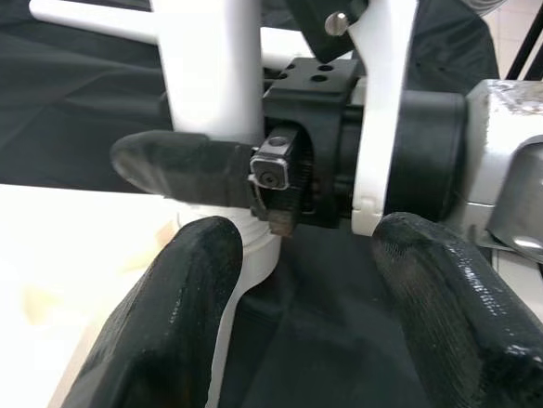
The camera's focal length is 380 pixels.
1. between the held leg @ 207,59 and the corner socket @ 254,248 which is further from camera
The corner socket
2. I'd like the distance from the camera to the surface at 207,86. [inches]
4.9 in
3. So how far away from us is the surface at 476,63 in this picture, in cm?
38.5 cm
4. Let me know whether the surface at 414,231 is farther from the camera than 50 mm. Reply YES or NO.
YES
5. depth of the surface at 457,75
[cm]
37.0 cm
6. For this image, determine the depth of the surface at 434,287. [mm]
69 mm
